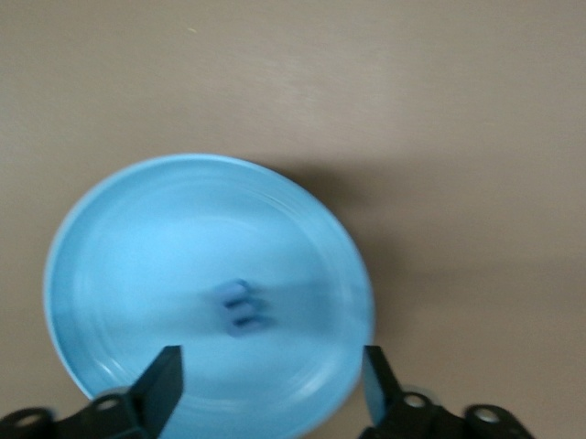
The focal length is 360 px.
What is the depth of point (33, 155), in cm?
21.8
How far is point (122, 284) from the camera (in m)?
0.23
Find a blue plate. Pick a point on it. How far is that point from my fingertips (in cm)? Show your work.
Where the fingertips would meet: pixel (273, 357), depth ≈ 16.4 cm
Blue plate: pixel (136, 238), depth ≈ 22.2 cm
Forward = object depth - fingertip depth = 22.2 - 16.4 = 5.8 cm
Right of the fingertips ≈ -8.9 cm
Down from the fingertips ≈ -5.3 cm
Total distance = √(forward² + right² + down²) = √(5.8² + (-8.9)² + (-5.3)²) = 11.9 cm
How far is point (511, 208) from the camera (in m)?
0.22
